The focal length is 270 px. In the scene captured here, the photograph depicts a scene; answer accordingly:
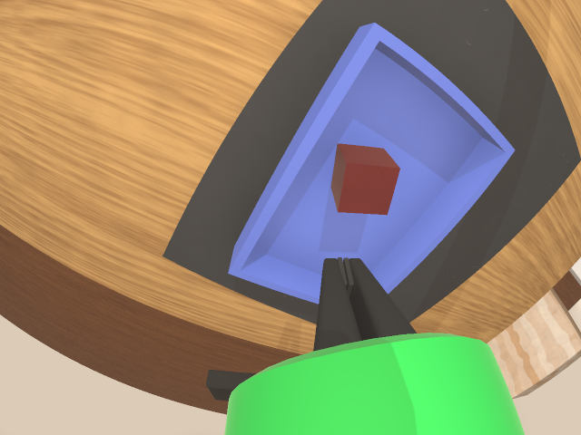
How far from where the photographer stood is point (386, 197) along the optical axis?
0.167 m

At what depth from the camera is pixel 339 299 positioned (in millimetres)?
86

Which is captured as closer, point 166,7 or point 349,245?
point 166,7

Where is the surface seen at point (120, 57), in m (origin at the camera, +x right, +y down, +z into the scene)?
(-0.121, -0.114, 0.146)

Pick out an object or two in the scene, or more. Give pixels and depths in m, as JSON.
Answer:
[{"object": "tray", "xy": [391, 124], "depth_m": 0.174}, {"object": "cube", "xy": [363, 179], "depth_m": 0.161}]

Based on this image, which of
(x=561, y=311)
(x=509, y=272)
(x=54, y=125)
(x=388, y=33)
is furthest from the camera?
(x=561, y=311)

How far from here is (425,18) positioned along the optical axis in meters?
0.132

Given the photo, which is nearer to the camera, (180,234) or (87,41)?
(87,41)

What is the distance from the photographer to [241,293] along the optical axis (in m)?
0.276

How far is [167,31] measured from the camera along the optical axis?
0.458ft

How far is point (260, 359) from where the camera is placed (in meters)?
2.234

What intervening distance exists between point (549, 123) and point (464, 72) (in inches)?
4.62

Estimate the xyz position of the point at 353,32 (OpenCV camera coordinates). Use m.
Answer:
(0.040, -0.116, 0.142)

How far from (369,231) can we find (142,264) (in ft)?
0.751

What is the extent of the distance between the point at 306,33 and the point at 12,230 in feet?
1.383

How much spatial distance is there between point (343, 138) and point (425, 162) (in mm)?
68

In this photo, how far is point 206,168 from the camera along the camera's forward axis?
0.199 meters

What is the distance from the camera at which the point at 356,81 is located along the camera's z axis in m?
0.158
